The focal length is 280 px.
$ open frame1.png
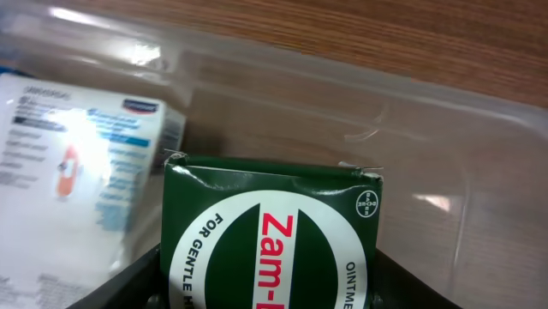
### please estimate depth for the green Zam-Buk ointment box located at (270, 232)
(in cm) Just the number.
7.2

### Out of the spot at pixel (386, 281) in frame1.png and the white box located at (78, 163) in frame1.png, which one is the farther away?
white box located at (78, 163) in frame1.png

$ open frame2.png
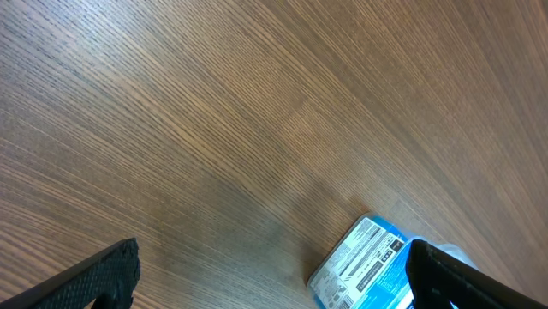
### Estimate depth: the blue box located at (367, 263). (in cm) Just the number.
26.6

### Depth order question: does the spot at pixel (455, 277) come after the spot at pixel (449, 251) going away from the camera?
No.

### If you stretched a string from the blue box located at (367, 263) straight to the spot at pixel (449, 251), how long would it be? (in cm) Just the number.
17.2

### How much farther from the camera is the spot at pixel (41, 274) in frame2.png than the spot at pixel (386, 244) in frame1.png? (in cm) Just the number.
3.9

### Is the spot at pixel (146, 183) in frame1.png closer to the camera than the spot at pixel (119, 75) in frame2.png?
Yes.

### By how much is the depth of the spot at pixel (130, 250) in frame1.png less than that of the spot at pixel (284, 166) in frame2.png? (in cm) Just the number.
13.0

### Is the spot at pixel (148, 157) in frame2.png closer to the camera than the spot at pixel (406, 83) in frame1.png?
No.

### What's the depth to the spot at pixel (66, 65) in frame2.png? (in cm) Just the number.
18.2

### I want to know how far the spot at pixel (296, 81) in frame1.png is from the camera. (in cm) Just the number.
17.2

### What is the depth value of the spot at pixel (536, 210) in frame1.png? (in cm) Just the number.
16.6

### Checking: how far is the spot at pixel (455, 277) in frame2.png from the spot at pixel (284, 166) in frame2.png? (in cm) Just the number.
18.8

